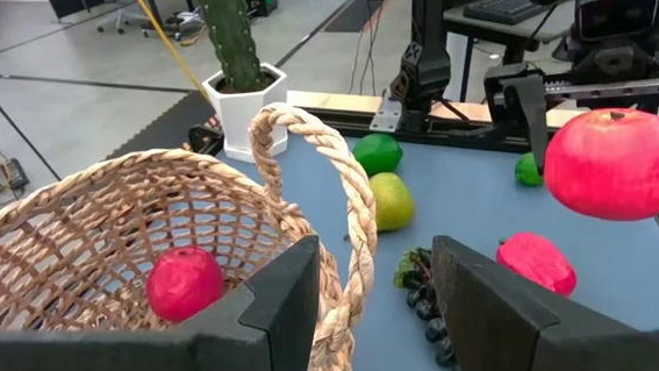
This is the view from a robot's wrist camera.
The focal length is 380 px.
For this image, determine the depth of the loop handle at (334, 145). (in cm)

16 cm

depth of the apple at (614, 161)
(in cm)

22 cm

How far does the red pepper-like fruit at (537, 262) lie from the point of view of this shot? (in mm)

402 mm

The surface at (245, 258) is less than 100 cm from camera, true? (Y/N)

Y

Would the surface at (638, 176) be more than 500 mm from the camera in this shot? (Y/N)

N

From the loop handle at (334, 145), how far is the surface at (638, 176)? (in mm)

189 mm

